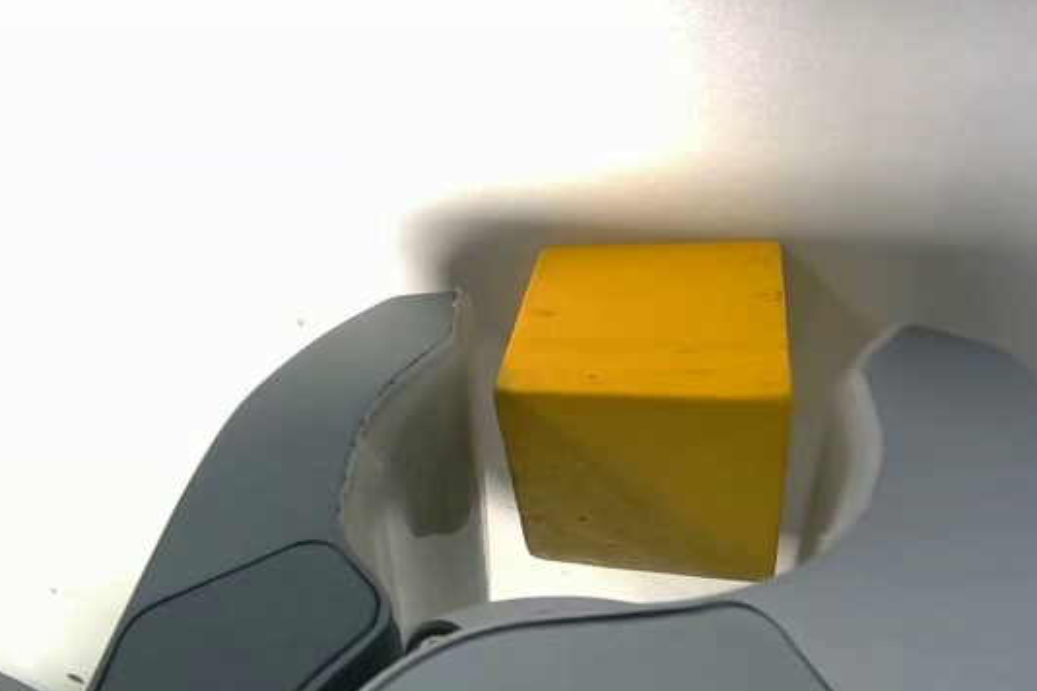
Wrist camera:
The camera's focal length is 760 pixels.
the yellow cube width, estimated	3.9 centimetres
